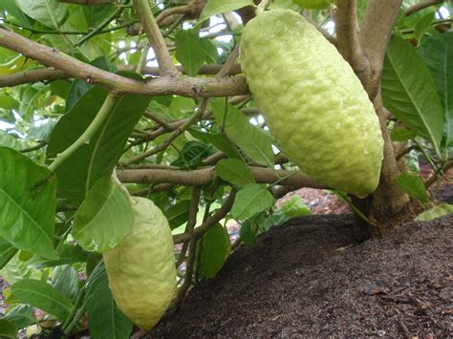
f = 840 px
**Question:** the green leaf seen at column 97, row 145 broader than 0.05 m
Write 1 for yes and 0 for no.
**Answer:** 1

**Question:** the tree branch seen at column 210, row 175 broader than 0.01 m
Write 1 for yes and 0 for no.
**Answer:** 1

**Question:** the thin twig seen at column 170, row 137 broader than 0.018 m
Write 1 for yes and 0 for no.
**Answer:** 0

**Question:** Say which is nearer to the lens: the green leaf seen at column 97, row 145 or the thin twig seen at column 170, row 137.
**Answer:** green leaf

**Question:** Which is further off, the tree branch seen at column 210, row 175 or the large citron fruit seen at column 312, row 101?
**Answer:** tree branch

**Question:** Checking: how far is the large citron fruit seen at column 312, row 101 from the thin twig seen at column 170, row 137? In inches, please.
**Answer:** 14.1

